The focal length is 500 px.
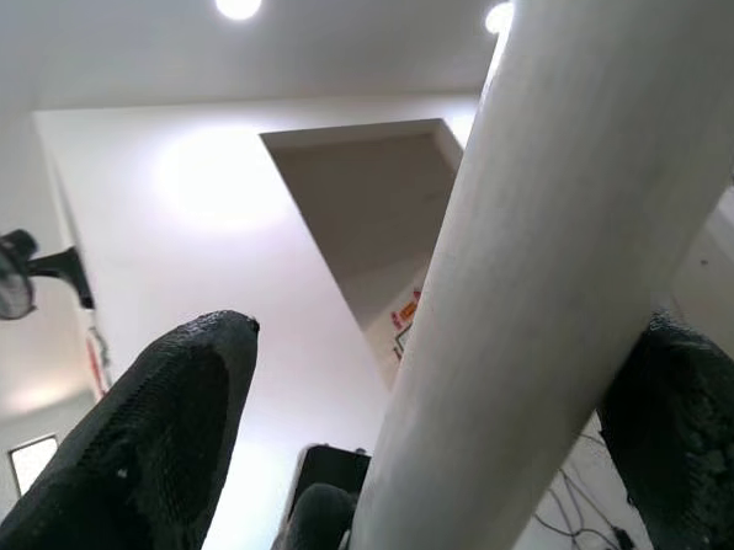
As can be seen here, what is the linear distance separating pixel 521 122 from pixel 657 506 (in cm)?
5.5

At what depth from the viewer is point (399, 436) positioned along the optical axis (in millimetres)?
84

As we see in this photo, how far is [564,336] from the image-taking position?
64mm

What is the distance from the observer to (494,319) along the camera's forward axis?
0.065 meters

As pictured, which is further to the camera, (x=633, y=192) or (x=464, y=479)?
(x=464, y=479)

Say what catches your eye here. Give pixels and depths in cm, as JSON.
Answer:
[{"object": "leg", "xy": [546, 286], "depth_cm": 6.1}]

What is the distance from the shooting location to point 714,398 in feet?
0.198

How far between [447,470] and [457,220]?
0.127 ft

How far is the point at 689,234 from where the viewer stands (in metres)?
0.060

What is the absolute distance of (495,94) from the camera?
0.062 meters

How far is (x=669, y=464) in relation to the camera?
65 millimetres

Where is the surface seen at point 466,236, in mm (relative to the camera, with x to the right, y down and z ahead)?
(13, -5, 67)

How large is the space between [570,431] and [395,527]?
0.036 metres

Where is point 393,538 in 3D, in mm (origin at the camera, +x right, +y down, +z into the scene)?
(5, 48, 91)

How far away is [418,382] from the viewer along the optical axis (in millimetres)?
78
